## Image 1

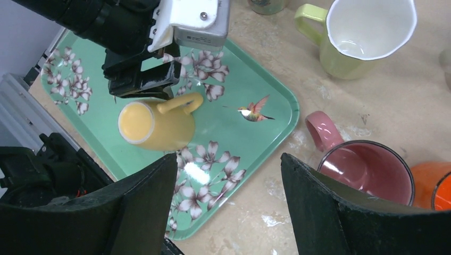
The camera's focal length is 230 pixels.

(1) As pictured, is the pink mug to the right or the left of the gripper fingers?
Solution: Right.
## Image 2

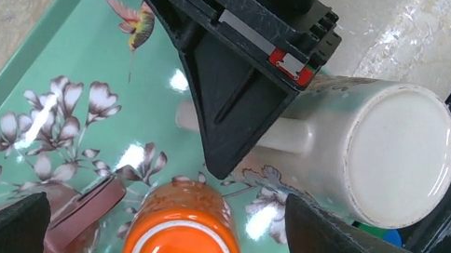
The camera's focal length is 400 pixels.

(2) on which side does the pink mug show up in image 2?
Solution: Left.
